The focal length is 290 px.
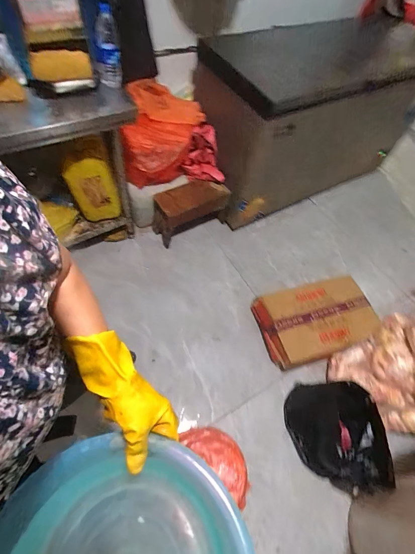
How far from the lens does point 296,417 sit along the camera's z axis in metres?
1.331

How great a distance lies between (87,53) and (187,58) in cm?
93.1

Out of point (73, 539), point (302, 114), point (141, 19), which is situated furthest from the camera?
point (141, 19)

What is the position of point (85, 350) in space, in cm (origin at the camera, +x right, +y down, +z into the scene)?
(-18.5, 11.1, 44.0)

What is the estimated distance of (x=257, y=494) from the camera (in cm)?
119.0

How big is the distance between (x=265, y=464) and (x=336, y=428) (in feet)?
1.109

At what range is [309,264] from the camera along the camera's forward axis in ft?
5.852

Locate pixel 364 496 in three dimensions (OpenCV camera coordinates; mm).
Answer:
(631, 882, 1172)

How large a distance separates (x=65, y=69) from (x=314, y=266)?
155.0 centimetres

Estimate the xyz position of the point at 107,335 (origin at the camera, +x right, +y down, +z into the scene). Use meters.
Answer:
(-0.155, 0.091, 0.452)

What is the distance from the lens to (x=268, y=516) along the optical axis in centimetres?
116.2

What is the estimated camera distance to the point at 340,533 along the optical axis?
1.148 m

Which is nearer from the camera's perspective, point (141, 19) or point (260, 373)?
point (260, 373)

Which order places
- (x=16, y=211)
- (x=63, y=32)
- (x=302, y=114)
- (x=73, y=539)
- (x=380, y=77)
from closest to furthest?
(x=16, y=211) < (x=73, y=539) < (x=63, y=32) < (x=302, y=114) < (x=380, y=77)

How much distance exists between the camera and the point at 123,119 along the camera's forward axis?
1.179 metres

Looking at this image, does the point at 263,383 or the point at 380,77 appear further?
the point at 380,77

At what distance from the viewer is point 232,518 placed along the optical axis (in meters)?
0.425

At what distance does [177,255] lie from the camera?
1865mm

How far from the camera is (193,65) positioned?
6.177 ft

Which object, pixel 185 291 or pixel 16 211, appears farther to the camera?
pixel 185 291

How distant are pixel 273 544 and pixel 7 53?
6.937 ft

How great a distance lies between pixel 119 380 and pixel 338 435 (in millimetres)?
1169

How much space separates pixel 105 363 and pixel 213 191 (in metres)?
1.610
